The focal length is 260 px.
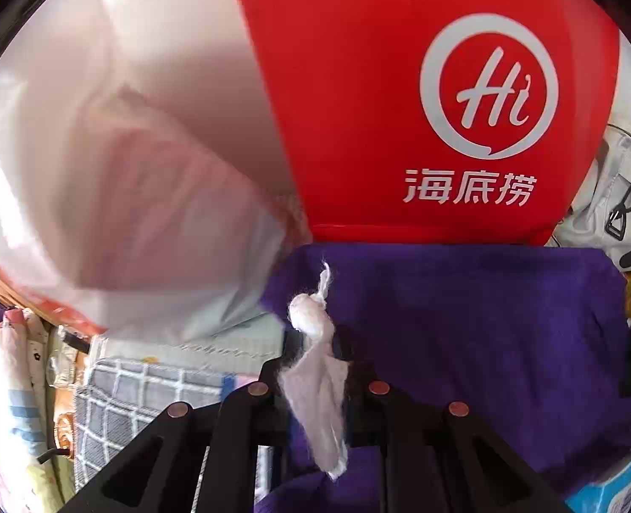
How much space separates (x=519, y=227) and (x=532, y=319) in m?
0.079

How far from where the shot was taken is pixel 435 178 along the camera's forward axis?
0.450 feet

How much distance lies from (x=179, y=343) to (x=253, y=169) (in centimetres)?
15.0

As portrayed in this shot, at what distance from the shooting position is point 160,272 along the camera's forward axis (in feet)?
0.389

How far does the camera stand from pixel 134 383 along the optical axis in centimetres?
17.9

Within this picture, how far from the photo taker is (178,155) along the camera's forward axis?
4.68 inches

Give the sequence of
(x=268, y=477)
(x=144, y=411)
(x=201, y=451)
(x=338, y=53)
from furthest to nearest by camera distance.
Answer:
(x=144, y=411)
(x=268, y=477)
(x=338, y=53)
(x=201, y=451)

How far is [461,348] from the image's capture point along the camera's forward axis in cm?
16.2

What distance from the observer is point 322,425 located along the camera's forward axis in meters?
0.073

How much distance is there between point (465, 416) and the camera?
0.058 meters

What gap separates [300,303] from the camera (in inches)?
5.07

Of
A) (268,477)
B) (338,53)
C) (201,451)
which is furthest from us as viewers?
(268,477)

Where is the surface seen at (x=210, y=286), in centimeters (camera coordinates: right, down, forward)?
(-6.7, 1.9, 15.6)

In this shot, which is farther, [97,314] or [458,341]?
[458,341]

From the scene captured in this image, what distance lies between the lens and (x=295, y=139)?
0.422ft

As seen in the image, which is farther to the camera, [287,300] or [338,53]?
[287,300]

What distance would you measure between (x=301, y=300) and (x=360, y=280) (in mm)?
72

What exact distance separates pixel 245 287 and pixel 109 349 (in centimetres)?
18.7

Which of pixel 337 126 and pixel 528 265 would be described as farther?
pixel 528 265

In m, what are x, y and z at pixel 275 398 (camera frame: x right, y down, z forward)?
(-0.013, 0.046, 0.075)

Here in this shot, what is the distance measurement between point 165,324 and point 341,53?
0.188 meters

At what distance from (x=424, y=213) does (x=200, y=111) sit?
0.705ft

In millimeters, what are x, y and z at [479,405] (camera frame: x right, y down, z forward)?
(116, 103, 135)
